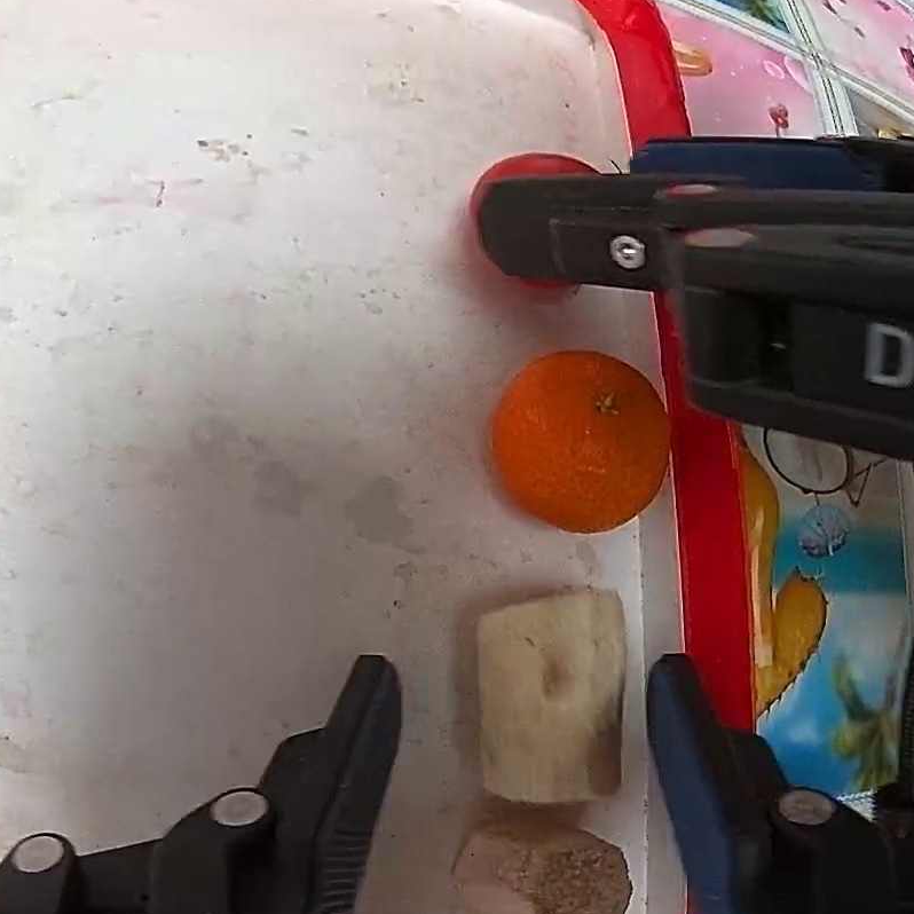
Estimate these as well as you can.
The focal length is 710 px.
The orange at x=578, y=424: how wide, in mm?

34 mm

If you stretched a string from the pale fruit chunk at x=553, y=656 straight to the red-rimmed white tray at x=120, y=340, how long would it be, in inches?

4.0 in

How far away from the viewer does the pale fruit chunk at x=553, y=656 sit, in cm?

11.6 cm

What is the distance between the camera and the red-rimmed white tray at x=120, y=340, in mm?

121 mm

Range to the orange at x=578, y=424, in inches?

5.0 in

